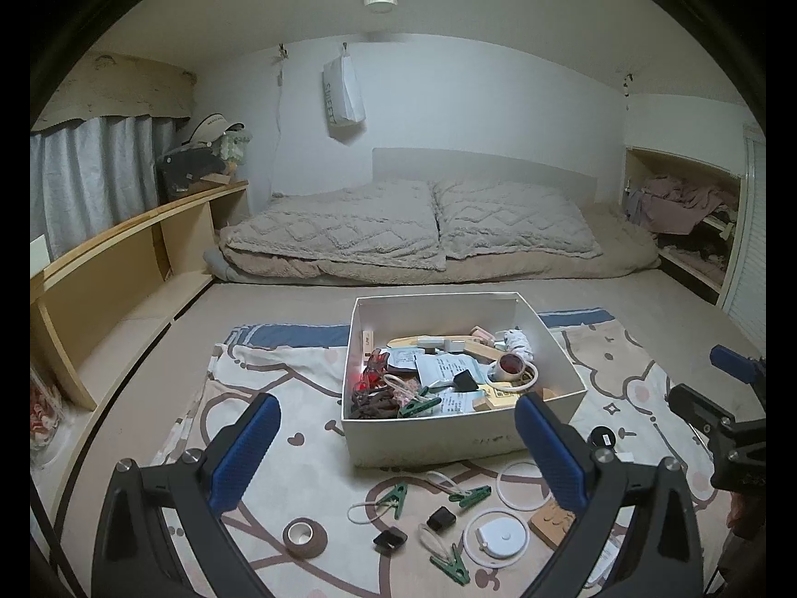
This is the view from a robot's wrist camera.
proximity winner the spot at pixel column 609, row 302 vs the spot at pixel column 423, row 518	the spot at pixel column 423, row 518
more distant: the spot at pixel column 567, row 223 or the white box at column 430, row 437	the spot at pixel column 567, row 223
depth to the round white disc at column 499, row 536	22.2 centimetres
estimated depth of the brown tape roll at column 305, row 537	21.8 centimetres
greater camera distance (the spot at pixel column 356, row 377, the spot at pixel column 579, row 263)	the spot at pixel column 579, row 263
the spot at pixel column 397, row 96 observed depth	89.1 centimetres
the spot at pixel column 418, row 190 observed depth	96.7 centimetres
